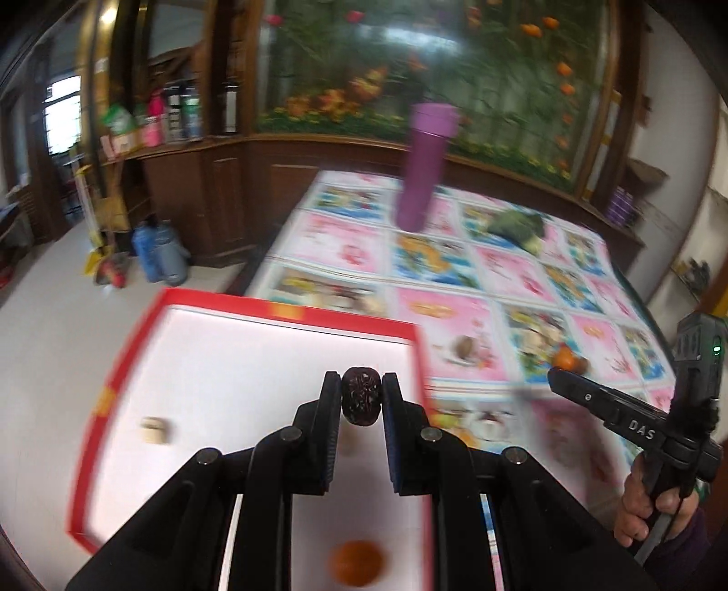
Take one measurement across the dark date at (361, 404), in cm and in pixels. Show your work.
Physical span ≈ 2.7 cm
Endpoints: (361, 366), (362, 426)
Span in the image = √((362 - 361)² + (426 - 366)²) = 60 px
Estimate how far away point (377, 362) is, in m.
0.255
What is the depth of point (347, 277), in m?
0.349
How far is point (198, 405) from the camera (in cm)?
18.8
